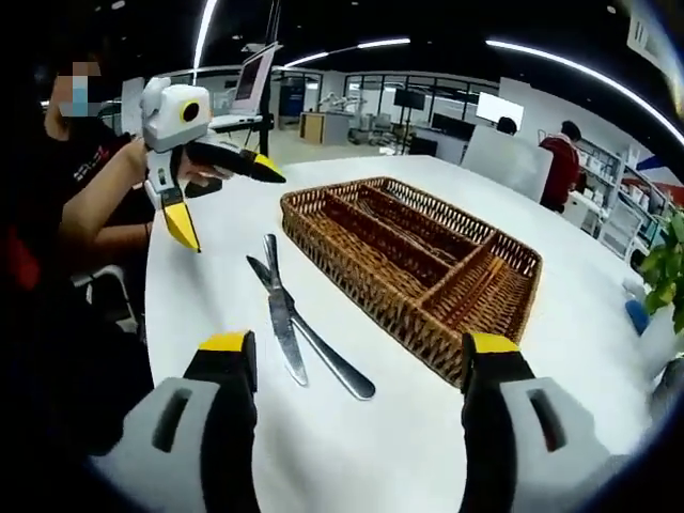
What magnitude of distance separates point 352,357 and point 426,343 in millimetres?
67

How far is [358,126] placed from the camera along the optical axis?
4.901m

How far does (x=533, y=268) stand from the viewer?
273 mm

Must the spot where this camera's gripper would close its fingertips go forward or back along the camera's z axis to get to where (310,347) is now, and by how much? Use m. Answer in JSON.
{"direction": "forward", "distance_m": 0.057}

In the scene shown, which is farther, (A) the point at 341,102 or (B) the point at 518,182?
(A) the point at 341,102

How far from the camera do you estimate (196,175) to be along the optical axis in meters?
0.241

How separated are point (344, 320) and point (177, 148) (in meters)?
0.266

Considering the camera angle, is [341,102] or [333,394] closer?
[333,394]

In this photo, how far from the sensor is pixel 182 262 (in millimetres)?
248

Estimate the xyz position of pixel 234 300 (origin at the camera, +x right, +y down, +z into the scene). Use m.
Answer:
(-0.129, 0.068, 0.215)

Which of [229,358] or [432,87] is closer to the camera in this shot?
[229,358]

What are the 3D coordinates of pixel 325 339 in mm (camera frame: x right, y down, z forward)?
(-26, 94, 195)

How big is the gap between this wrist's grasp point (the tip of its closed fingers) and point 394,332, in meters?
0.086

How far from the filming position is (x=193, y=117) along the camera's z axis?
173 millimetres

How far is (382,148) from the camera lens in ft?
15.403

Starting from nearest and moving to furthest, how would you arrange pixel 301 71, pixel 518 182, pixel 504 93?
pixel 518 182
pixel 504 93
pixel 301 71

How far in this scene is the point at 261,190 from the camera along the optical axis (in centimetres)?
47.5

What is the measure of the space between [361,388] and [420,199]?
0.357 metres

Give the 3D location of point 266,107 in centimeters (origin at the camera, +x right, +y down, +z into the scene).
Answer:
(-31.3, -47.2, 67.3)

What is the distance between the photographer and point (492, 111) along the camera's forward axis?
7.153ft

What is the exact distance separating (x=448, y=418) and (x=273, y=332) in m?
0.176

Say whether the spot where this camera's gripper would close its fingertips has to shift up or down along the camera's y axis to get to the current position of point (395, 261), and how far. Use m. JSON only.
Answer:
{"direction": "up", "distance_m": 0.026}

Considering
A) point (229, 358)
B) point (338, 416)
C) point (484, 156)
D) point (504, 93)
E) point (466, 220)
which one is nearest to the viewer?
point (229, 358)

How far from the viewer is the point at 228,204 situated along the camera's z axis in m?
0.403

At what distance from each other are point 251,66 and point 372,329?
0.867m

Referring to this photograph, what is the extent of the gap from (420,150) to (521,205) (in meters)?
3.798

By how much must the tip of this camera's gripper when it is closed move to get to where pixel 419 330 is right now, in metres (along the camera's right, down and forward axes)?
(0.045, 0.024, 0.050)
